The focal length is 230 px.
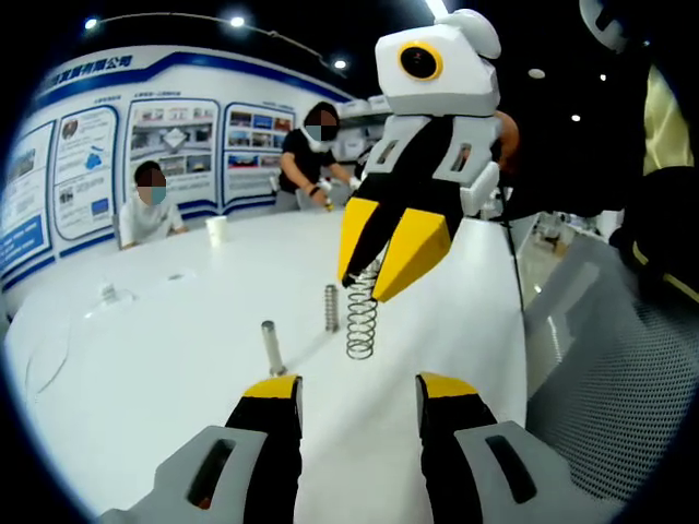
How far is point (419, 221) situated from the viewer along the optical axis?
0.100m

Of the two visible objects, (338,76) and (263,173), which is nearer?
(263,173)

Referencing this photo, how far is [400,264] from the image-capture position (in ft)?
0.330

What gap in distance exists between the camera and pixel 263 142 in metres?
2.176

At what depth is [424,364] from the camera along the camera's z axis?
221 mm

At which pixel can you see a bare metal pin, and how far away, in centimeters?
(272, 347), 18.4 centimeters

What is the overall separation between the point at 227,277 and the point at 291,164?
108.9 centimetres

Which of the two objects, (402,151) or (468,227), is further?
(468,227)

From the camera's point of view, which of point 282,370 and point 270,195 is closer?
point 282,370

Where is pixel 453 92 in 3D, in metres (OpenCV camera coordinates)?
(0.058, -0.104, 0.098)

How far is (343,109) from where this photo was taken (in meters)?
2.096

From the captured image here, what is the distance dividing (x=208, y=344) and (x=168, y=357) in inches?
2.20

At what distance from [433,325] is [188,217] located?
7.505 feet

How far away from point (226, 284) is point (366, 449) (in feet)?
1.188

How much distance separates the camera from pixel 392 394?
185 millimetres

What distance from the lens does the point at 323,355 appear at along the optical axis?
23.3 centimetres

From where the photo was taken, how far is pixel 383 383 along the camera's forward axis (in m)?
0.197

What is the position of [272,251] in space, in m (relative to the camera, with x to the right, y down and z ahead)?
(-0.212, -0.043, 0.573)

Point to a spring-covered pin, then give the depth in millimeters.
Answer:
[331,307], 263 millimeters
